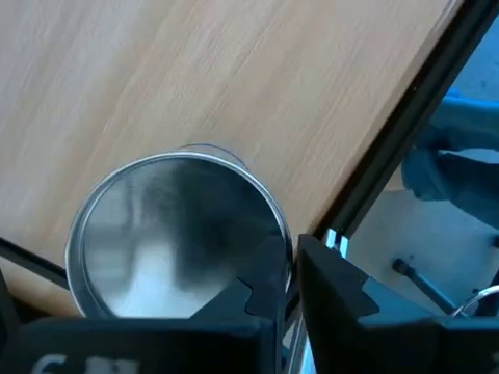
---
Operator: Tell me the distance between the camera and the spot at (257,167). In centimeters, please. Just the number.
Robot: 19.8
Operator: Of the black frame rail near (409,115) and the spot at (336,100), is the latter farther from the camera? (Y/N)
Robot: N
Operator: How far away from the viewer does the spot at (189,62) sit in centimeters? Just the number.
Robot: 18.6
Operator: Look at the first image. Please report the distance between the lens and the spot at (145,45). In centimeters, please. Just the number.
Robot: 18.3
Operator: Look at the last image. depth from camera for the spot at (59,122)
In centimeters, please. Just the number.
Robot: 18.5
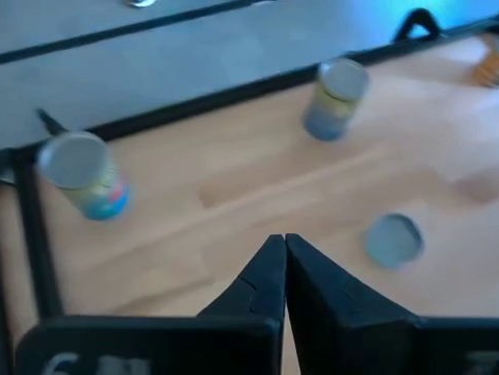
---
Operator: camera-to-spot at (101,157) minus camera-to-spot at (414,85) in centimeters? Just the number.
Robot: -21.9
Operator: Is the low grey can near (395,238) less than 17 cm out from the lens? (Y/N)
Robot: N
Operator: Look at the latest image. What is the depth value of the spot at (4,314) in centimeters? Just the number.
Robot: 35.8
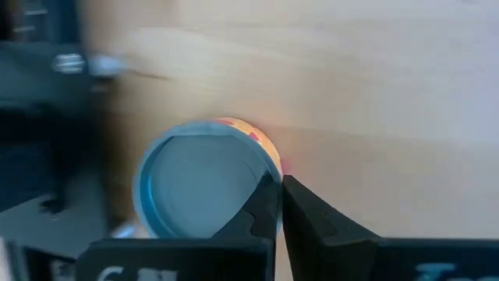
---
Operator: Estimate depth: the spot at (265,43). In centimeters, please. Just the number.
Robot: 12.2
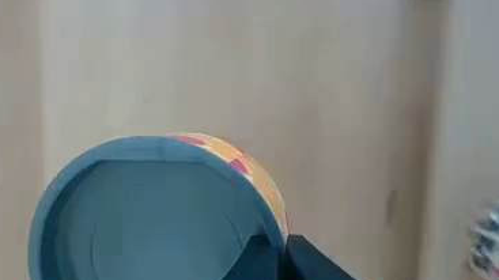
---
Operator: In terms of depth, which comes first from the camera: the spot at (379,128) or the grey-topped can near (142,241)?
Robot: grey-topped can near (142,241)
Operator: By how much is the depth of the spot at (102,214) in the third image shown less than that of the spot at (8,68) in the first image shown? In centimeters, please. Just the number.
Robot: 3.5
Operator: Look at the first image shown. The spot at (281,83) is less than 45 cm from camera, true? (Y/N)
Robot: Y
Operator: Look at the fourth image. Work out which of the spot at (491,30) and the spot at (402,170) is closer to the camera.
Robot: spot at (491,30)
